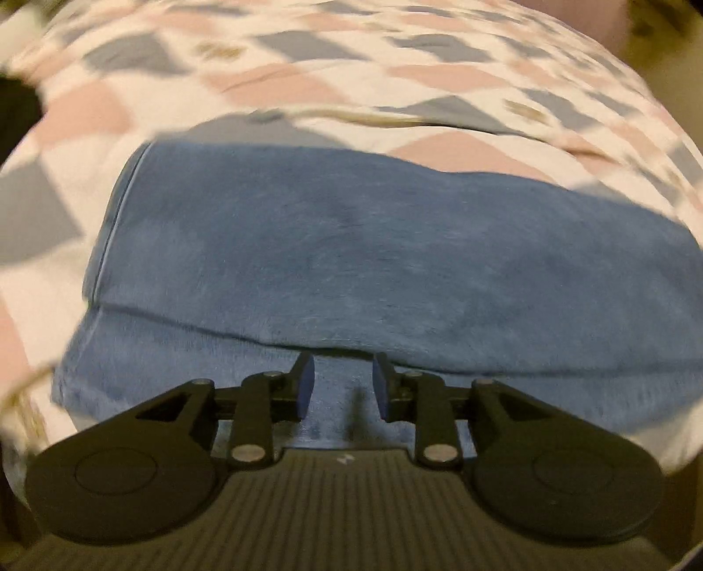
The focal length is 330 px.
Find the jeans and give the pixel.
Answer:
[351,263]

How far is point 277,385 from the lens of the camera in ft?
0.333

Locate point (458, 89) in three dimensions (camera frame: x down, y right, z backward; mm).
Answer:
(-285, 164, -405)

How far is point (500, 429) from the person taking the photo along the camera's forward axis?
0.217 ft

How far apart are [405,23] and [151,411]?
2.524 feet

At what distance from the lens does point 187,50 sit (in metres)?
0.366

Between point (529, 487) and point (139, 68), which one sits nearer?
point (529, 487)

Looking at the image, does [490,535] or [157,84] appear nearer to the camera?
[490,535]

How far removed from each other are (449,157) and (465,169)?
23mm

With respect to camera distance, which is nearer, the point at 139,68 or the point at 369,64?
the point at 139,68

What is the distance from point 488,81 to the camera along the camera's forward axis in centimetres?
41.8

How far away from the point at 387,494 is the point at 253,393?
53 millimetres

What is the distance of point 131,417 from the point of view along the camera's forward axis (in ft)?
0.213

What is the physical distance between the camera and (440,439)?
0.066m

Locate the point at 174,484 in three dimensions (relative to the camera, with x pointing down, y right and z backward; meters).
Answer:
(0.038, -0.032, -0.046)

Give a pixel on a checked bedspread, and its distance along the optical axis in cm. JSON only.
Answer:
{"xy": [308, 83], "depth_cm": 38.4}

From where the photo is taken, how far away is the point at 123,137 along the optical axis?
0.913 ft

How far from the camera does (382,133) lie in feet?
1.108
